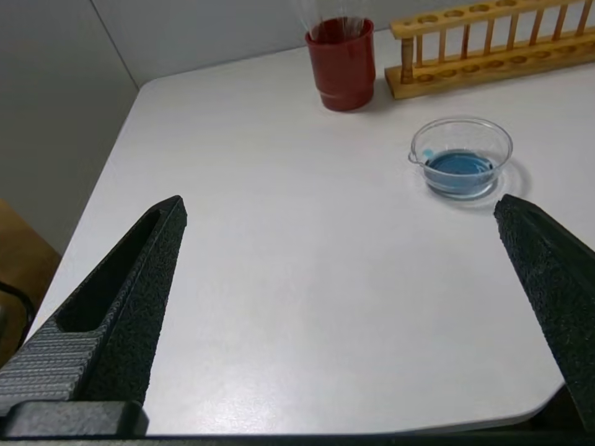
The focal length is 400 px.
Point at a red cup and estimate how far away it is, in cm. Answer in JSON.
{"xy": [341, 57], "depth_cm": 45.7}
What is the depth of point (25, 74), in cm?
69.2
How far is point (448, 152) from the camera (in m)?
0.413
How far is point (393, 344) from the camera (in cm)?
29.1
